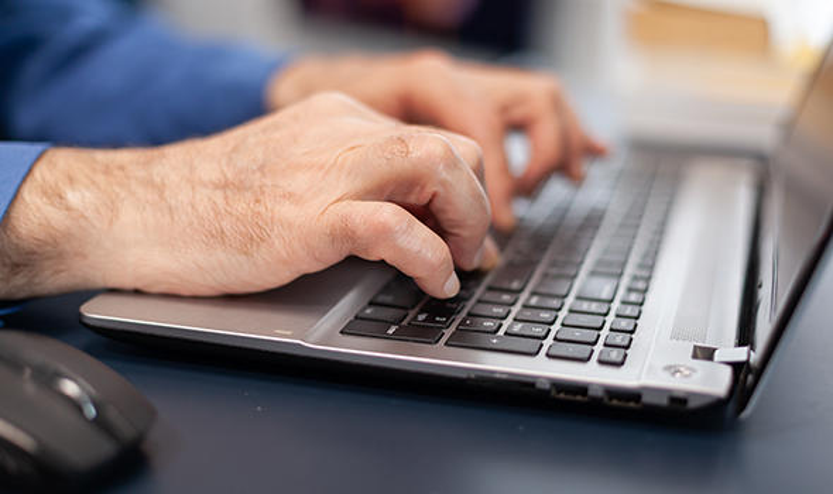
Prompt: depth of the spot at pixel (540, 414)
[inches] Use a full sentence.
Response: The depth of the spot at pixel (540, 414) is 15.4 inches.

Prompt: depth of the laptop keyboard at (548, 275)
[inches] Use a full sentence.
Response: The depth of the laptop keyboard at (548, 275) is 18.7 inches.

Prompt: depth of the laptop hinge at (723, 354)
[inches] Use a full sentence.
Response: The depth of the laptop hinge at (723, 354) is 15.4 inches.

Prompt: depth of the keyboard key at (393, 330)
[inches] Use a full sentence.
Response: The depth of the keyboard key at (393, 330) is 16.3 inches.

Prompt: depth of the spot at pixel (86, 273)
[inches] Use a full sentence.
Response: The depth of the spot at pixel (86, 273) is 17.7 inches.

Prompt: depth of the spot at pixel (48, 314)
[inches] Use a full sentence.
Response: The depth of the spot at pixel (48, 314) is 18.5 inches.

